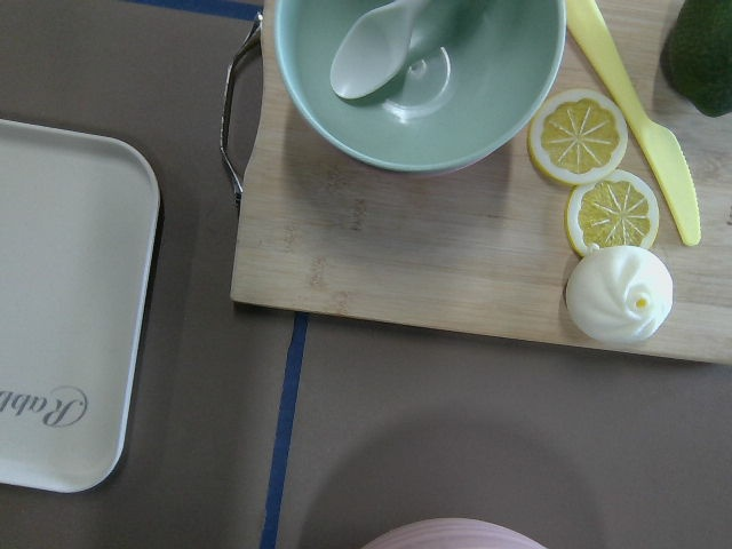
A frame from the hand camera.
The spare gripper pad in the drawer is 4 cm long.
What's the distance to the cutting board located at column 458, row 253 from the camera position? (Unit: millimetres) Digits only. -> 325
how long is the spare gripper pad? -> The spare gripper pad is 4 cm long.
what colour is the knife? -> The knife is yellow.
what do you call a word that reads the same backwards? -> a palindrome
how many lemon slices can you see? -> There are two lemon slices.
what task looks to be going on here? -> sorting or setting out play food and kitchenware
